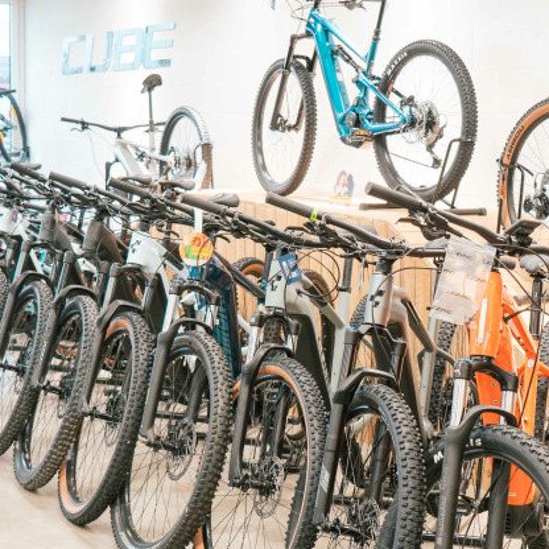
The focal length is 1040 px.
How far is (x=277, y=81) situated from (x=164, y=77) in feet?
9.06

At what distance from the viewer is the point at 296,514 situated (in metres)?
2.65

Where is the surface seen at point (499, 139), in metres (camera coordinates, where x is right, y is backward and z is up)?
(1.16, -5.41, 0.70)

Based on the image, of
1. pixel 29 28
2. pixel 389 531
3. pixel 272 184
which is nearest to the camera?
pixel 389 531

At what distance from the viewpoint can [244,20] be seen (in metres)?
7.42

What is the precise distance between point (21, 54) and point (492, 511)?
9.70 m

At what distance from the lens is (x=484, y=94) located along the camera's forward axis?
5.48m

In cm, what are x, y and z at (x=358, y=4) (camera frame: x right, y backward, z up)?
(42, -528, 136)

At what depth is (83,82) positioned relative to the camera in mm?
9812

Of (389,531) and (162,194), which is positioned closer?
(389,531)

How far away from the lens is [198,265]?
134 inches

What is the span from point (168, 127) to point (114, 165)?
196cm

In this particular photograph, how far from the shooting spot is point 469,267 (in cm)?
242

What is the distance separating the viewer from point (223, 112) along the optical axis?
25.3ft

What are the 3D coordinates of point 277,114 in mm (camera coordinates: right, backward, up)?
(17, -5501, 843)

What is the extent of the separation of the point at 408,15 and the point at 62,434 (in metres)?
3.48

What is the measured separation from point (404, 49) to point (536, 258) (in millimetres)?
2371

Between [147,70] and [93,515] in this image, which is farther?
[147,70]

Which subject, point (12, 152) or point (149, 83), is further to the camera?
point (12, 152)

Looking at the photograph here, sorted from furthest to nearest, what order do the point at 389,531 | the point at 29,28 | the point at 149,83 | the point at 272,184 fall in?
1. the point at 29,28
2. the point at 149,83
3. the point at 272,184
4. the point at 389,531

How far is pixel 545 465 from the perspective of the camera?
6.90 ft

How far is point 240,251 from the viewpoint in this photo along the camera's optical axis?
508cm

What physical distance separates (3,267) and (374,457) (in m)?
2.34
